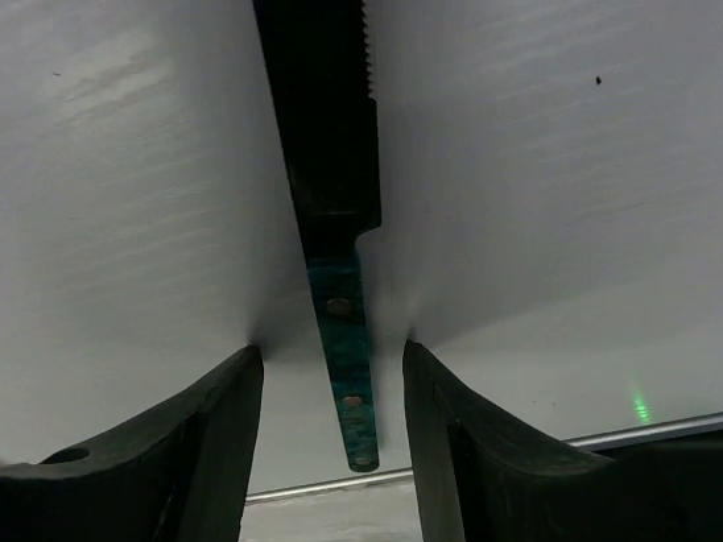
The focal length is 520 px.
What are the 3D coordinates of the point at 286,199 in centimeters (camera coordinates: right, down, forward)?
(-1.6, -1.5, 11.0)

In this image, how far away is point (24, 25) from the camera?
81 millimetres

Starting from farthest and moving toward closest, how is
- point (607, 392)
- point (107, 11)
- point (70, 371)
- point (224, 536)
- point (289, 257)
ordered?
1. point (607, 392)
2. point (70, 371)
3. point (289, 257)
4. point (224, 536)
5. point (107, 11)

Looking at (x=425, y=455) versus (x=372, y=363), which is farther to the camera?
(x=372, y=363)

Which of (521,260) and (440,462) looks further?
(521,260)

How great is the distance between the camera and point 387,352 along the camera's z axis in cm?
15.6

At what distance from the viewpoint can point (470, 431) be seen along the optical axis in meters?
0.084

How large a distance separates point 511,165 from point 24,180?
9.8cm

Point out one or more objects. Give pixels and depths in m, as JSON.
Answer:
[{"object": "metal strip", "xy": [645, 431], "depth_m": 0.212}, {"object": "black-bladed knife", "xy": [335, 272], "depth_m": 0.120}]

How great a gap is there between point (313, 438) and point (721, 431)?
167mm

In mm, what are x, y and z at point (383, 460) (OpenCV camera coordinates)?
(9, 80, 217)

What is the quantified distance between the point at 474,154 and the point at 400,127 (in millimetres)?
17

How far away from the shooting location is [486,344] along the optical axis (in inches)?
6.15

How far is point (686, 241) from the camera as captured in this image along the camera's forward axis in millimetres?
128

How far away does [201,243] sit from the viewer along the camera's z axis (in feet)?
0.386

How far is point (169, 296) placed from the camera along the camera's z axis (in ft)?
0.428

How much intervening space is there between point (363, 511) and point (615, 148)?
222mm

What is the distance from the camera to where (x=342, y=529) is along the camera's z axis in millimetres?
286
